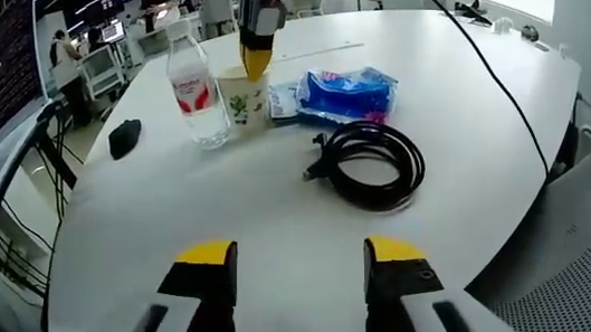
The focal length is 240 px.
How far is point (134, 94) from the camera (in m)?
0.566
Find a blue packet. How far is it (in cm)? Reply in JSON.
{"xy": [334, 97], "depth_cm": 32.8}
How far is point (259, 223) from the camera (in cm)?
21.2
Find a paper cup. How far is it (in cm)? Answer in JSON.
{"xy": [245, 97], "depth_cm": 29.1}
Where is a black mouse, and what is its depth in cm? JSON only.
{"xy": [123, 139], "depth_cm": 32.7}
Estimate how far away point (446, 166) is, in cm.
23.7
